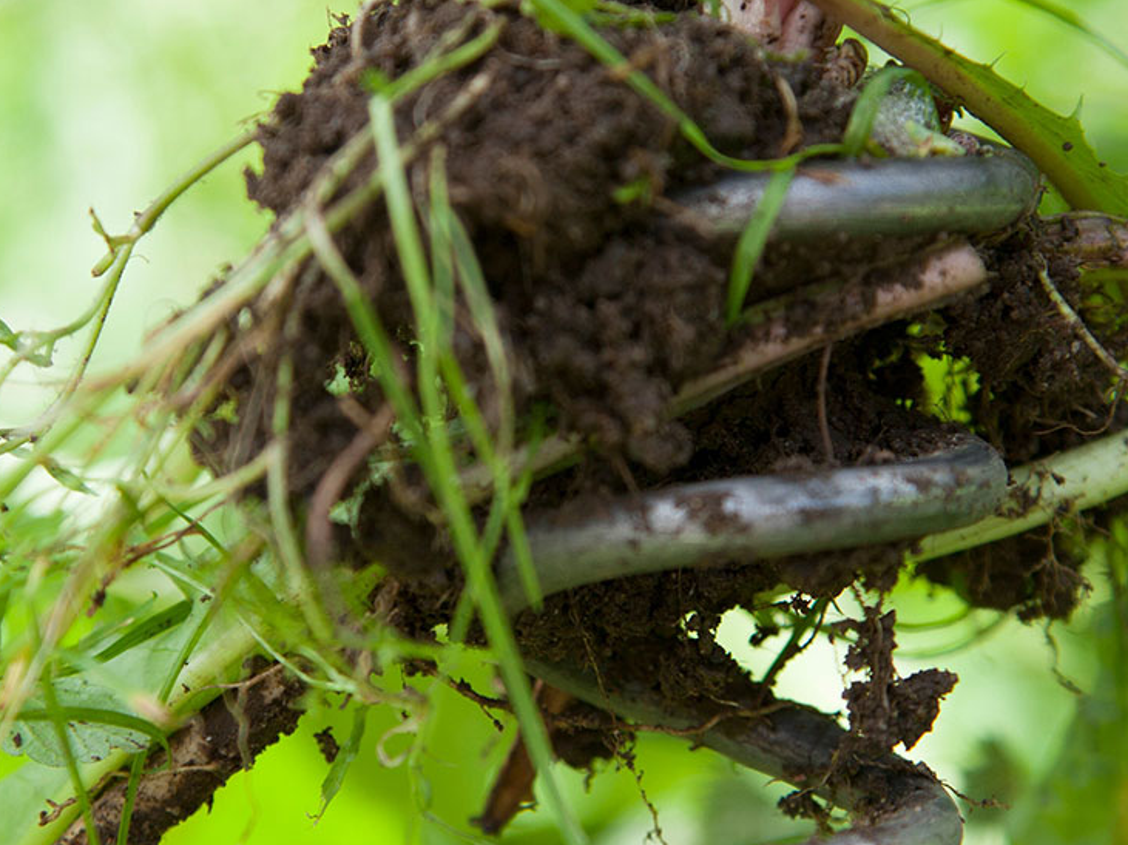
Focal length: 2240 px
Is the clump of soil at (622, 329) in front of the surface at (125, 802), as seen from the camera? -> Yes
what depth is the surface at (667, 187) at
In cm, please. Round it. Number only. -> 19
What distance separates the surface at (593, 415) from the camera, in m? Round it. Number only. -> 0.18
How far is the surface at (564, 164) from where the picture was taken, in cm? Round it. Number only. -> 18
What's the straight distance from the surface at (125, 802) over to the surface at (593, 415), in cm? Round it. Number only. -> 7
